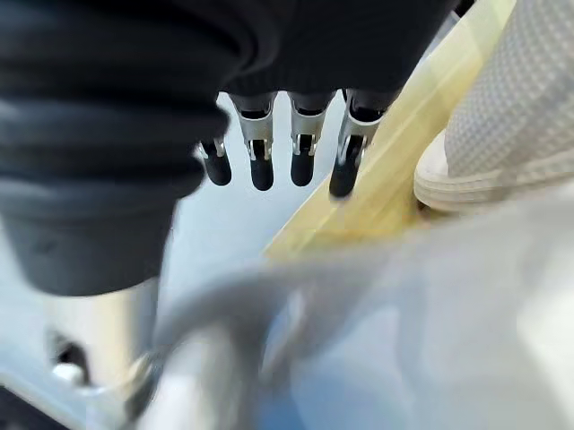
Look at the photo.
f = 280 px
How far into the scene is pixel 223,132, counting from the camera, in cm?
Somewhere near 6.1 centimeters.

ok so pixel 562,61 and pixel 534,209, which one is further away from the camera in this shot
pixel 534,209

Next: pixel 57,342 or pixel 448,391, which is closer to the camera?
Pixel 57,342, it seems.

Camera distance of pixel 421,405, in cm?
14.8 centimeters, roughly.

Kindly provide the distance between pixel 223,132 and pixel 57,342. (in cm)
Somewhere around 6.2 centimeters.

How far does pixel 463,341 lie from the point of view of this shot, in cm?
I'd estimate 14.6 centimeters.

